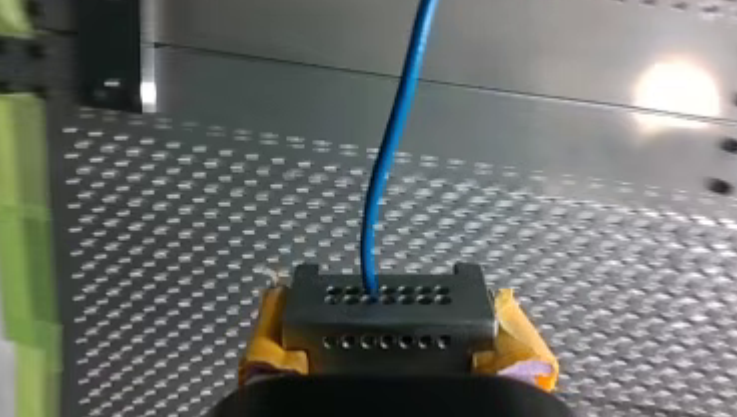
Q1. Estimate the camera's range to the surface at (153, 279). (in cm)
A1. Around 49.5cm

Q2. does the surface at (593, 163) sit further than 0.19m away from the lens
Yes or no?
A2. Yes

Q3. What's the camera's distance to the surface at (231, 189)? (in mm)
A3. Around 466mm

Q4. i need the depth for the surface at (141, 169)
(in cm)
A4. Around 46.9cm

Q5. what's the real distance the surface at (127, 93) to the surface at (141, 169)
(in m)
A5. Around 0.058m

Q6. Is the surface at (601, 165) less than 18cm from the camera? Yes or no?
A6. No

